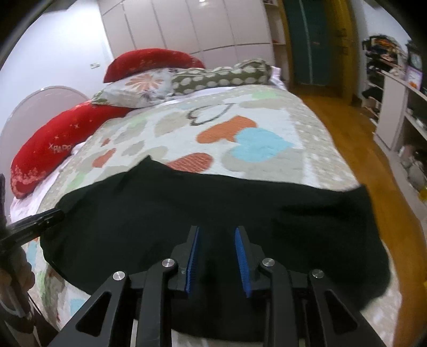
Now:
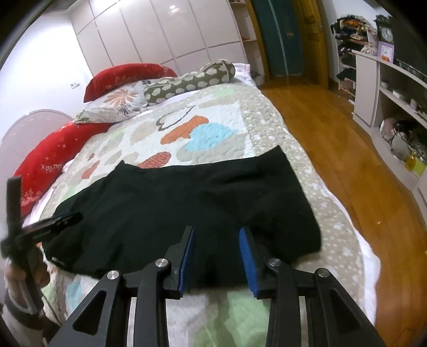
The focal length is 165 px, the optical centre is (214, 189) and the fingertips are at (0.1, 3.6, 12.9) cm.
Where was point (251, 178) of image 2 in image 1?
[328, 214]
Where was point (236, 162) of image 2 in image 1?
[312, 190]
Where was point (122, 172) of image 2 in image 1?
[152, 172]
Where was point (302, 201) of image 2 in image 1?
[378, 249]
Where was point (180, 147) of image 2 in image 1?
[224, 151]
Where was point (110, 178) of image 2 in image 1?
[131, 175]
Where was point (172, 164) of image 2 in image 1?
[217, 172]
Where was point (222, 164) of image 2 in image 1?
[294, 188]
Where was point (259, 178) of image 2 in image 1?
[339, 216]
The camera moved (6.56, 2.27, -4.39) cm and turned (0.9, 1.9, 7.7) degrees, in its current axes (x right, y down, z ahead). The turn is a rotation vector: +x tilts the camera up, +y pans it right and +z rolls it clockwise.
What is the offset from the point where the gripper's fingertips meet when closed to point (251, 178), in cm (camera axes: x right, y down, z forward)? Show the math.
Match in image 1: (328, 214)
Lens distortion: too large to triangulate
Depth ≈ 17.8 cm
Right of the camera = (x − centre x) × depth / focal length = (251 − 214) × 17.8 / 165 = 4.0 cm
Down from the camera = (y − centre y) × depth / focal length = (178 − 189) × 17.8 / 165 = -1.2 cm
From the fingertips = (right, down, depth) − fingertips = (4.0, -1.2, 17.8) − (0.1, 3.6, 12.9) = (3.9, -4.8, 4.9) cm
Between the fingers? no
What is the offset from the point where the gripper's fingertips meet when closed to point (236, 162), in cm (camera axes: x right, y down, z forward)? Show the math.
Match in image 1: (312, 190)
Lens distortion: too large to triangulate
Depth ≈ 19.6 cm
Right of the camera = (x − centre x) × depth / focal length = (236 − 214) × 19.6 / 165 = 2.6 cm
Down from the camera = (y − centre y) × depth / focal length = (162 − 189) × 19.6 / 165 = -3.2 cm
From the fingertips = (right, down, depth) − fingertips = (2.6, -3.2, 19.6) − (0.1, 3.6, 12.9) = (2.5, -6.8, 6.7) cm
Between the fingers? no
